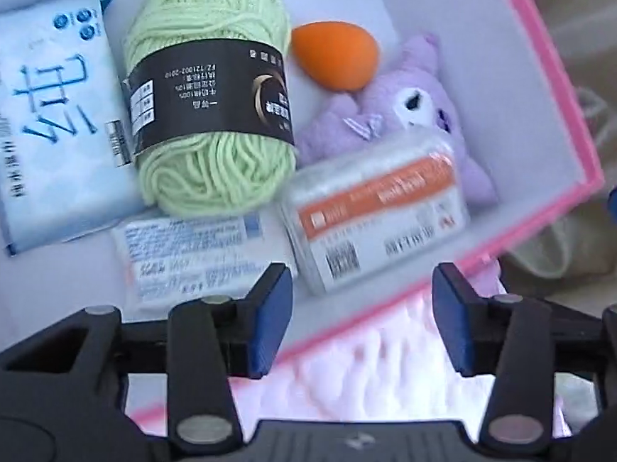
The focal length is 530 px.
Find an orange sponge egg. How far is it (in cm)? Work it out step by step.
Pixel: (334, 54)
Endpoints: (335, 21), (335, 92)
Size in pixels = 92 - 21 = 71 px
Physical size ≈ 4.1 cm
Depth = focal length * physical size / size in pixels = 530 * 4.1 / 71 = 30.6 cm
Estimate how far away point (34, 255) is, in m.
0.222
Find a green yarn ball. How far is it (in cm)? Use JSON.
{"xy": [209, 90], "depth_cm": 21.1}
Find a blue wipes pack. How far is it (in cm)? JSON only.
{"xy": [49, 119], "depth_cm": 22.6}
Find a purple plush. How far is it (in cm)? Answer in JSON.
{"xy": [409, 98], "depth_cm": 30.2}
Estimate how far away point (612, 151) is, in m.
0.549
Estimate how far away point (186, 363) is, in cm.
7.6
